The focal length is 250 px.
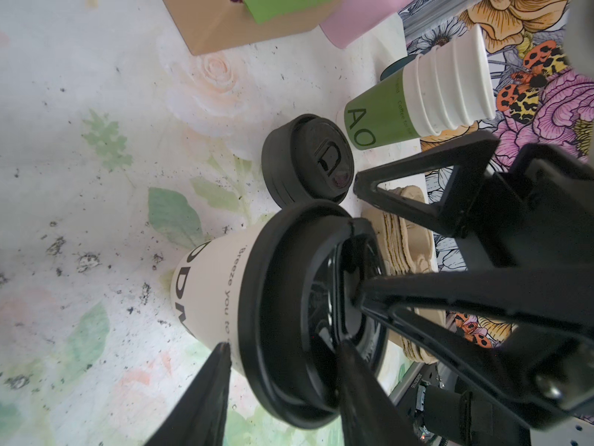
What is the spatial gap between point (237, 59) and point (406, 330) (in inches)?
9.62

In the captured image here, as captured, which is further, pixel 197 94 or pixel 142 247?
pixel 197 94

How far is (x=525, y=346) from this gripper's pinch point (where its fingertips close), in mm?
89

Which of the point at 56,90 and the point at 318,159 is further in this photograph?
the point at 318,159

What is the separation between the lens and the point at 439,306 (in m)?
0.092

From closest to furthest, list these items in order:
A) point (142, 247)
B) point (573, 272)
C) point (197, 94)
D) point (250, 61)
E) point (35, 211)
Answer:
point (573, 272)
point (35, 211)
point (142, 247)
point (197, 94)
point (250, 61)

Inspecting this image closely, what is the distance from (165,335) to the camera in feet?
0.538

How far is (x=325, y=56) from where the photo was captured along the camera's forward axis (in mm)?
345

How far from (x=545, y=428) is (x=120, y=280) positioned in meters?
0.206

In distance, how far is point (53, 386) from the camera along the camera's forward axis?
0.123m

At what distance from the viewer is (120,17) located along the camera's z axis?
15.8cm

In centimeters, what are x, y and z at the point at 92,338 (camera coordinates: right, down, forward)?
(-11.5, 6.0, 13.6)

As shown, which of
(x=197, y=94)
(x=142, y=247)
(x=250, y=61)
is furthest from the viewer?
(x=250, y=61)

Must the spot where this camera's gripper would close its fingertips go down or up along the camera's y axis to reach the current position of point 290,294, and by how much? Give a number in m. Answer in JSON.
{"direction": "up", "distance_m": 0.025}

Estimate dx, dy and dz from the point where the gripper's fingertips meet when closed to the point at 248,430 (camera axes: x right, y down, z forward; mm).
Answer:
(-34, 107, 108)

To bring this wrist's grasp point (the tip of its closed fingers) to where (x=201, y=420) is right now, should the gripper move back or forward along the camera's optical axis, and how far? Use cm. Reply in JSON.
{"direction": "back", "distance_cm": 3.0}

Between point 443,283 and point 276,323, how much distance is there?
5.9 cm

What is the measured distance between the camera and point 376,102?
0.994 feet

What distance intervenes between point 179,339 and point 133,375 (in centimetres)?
3.0

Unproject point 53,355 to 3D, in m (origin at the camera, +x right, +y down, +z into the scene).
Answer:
(-0.125, 0.063, 0.124)

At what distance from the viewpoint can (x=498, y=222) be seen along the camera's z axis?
15.0 cm

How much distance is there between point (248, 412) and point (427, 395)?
33.4 cm

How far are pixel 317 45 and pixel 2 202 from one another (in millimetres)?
352

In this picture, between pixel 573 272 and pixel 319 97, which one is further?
pixel 319 97

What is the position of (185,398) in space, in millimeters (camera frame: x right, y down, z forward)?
(-31, 45, 68)

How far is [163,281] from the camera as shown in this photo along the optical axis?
0.165 m

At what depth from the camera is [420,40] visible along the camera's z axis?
69.1 cm
